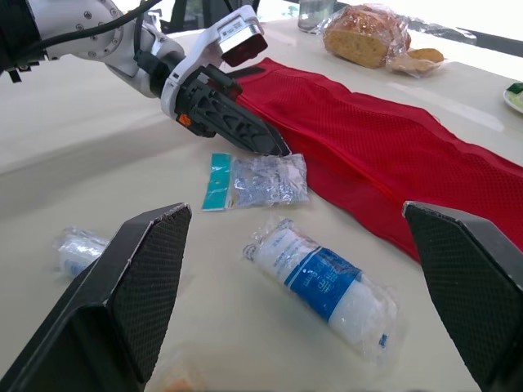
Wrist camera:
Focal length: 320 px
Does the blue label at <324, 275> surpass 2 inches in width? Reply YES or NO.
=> NO
